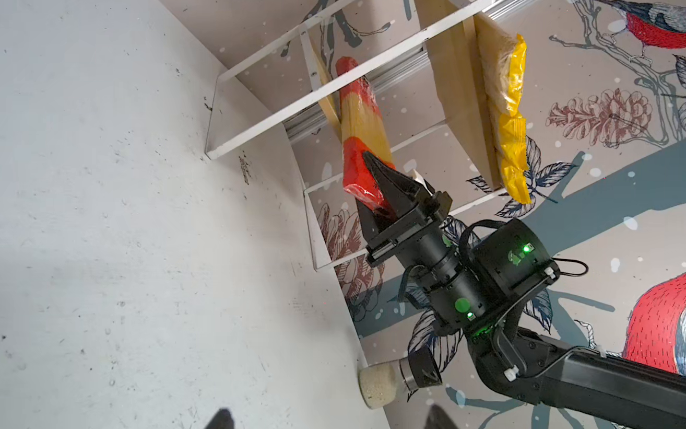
The image puts the spot at (4, 100) at a depth of two hundred thirteen millimetres.
Measured point to point, the spot at (361, 414) and the spot at (108, 345) are four hundred forty-four millimetres apart.
The depth of the spot at (468, 44) is four hundred one millimetres.
In camera coordinates, the spot at (108, 345) has a depth of two hundred eleven millimetres.
